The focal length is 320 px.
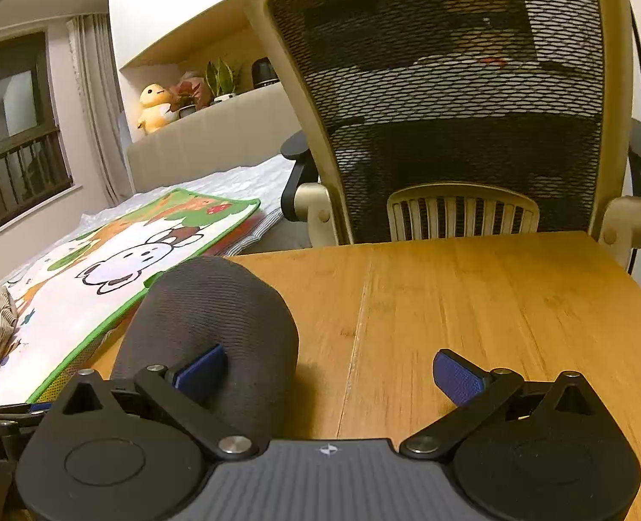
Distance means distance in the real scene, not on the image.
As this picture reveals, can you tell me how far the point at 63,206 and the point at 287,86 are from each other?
2436 millimetres

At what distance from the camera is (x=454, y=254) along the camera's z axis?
29.0 centimetres

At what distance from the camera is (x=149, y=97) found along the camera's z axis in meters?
1.521

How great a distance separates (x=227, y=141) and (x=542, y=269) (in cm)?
134.6

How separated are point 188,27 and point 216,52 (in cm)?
38.9

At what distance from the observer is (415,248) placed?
0.317 meters

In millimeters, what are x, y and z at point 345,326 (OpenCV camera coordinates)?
(18, 49, 231)

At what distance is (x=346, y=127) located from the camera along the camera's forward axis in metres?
0.393

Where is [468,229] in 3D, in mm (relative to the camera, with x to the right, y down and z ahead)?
(174, -38, 346)

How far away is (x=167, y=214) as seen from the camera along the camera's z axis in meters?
0.710

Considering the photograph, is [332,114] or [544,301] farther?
[332,114]

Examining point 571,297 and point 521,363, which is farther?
point 571,297

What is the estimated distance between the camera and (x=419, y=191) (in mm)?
364

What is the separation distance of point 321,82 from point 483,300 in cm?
32.1

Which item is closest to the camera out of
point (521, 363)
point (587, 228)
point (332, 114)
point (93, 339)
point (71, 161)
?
point (521, 363)

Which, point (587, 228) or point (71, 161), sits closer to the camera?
point (587, 228)

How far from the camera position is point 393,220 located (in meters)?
0.400

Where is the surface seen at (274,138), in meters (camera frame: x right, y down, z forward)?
(-0.190, -0.498, 1.217)

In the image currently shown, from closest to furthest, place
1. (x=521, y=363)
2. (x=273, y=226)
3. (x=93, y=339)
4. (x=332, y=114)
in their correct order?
1. (x=521, y=363)
2. (x=93, y=339)
3. (x=332, y=114)
4. (x=273, y=226)

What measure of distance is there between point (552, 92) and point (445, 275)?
0.769ft

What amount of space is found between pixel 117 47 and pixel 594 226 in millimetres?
2345

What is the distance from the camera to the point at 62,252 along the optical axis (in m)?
0.771

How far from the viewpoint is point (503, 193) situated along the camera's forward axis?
31.0cm
